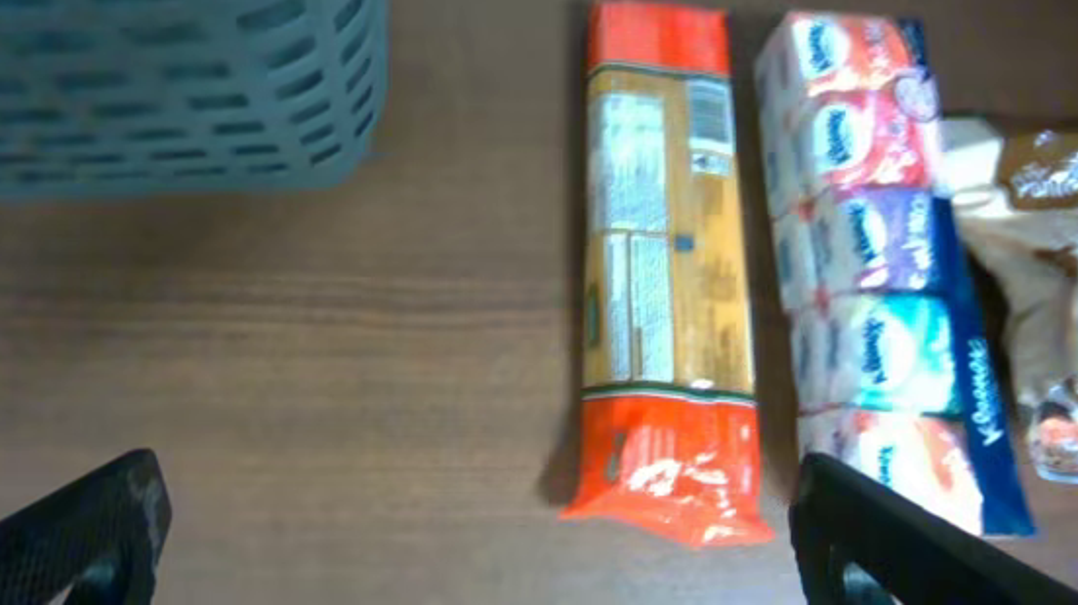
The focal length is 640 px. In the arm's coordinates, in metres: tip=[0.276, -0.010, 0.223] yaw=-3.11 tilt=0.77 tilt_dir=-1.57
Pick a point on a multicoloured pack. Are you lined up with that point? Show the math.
Multicoloured pack: pixel (897, 389)
Where the gripper would land if lowered vertically: (468, 481)
Gap right in the image ≈ 0.186 m
Gap up in the image ≈ 0.038 m
Image right, in the arm's axes = (cos(yaw), sin(yaw)) = (cos(-3.11), sin(-3.11)) = (-1.000, -0.032)
Image up, in the arm's axes = (-sin(yaw), cos(yaw)) = (0.032, -1.000)
Move = gap right × image right + gap up × image up = 0.186 × (-1.000, -0.032) + 0.038 × (0.032, -1.000) = (-0.185, -0.044) m
New position = tip + move = (0.276, -0.010) + (-0.185, -0.044) = (0.091, -0.054) m
Length of the move = √((-0.185)² + (-0.044)²) = 0.190 m
Lined up (within 0.02 m)? 0.190 ≥ 0.02, so no
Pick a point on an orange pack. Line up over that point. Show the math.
Orange pack: pixel (670, 438)
Where the gripper would land if lowered vertically: (468, 481)
Gap right in the image ≈ 0.092 m
Gap up in the image ≈ 0.019 m
Image right, in the arm's axes = (cos(yaw), sin(yaw)) = (cos(-3.11), sin(-3.11)) = (-1.000, -0.032)
Image up, in the arm's axes = (-sin(yaw), cos(yaw)) = (0.032, -1.000)
Move = gap right × image right + gap up × image up = 0.092 × (-1.000, -0.032) + 0.019 × (0.032, -1.000) = (-0.091, -0.022) m
New position = tip + move = (0.276, -0.010) + (-0.091, -0.022) = (0.185, -0.032) m
Length of the move = √((-0.091)² + (-0.022)²) = 0.094 m
Lined up before the move (within 0.02 m)? 0.094 ≥ 0.02, so no
